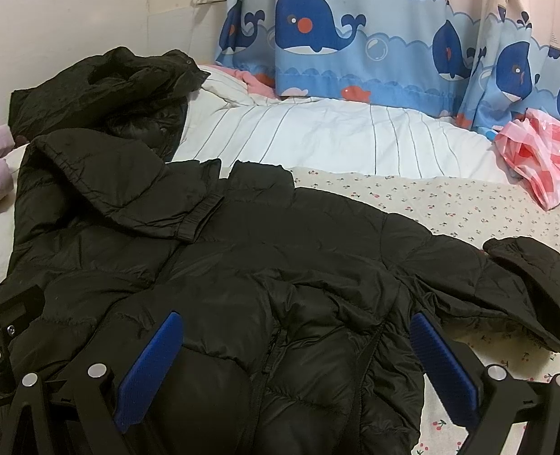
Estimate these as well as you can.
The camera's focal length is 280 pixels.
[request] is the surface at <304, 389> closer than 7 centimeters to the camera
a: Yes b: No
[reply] b
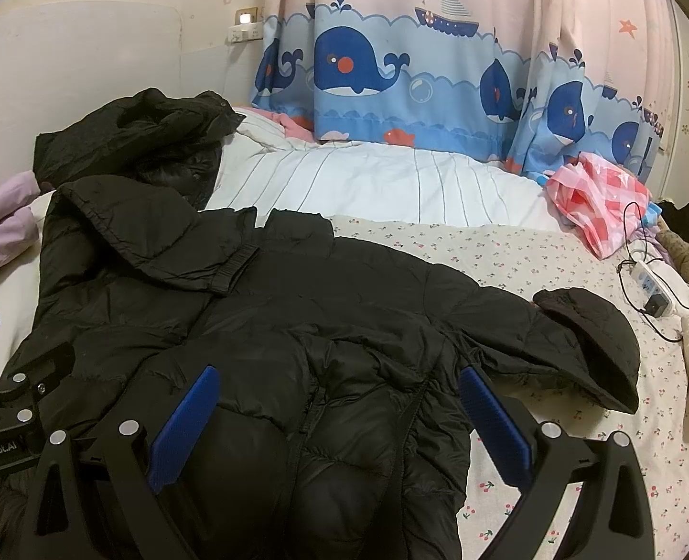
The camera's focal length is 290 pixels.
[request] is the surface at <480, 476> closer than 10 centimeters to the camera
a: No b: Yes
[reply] a
